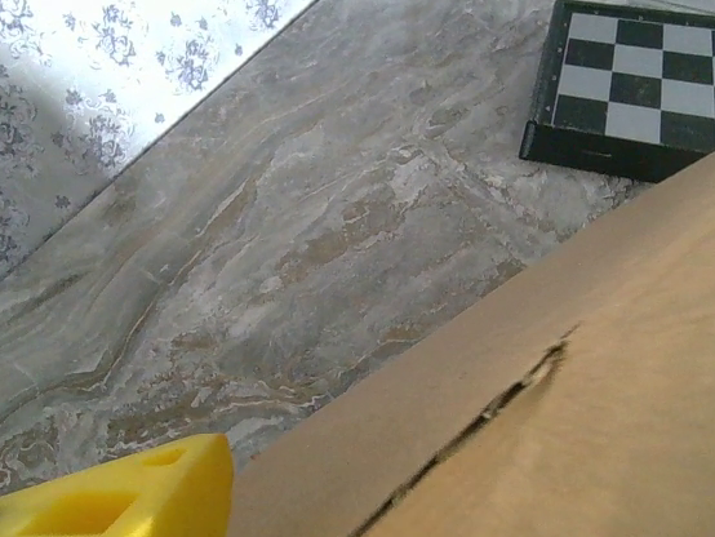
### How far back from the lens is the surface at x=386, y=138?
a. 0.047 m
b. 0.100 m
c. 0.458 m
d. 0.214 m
c. 0.458 m

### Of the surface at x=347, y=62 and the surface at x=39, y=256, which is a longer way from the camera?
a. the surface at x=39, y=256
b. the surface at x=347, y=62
b. the surface at x=347, y=62

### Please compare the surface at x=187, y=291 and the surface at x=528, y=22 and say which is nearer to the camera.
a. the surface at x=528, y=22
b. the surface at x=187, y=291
b. the surface at x=187, y=291

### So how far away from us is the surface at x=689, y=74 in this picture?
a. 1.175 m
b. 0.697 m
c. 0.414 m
c. 0.414 m

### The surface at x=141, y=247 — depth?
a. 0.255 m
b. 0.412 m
b. 0.412 m

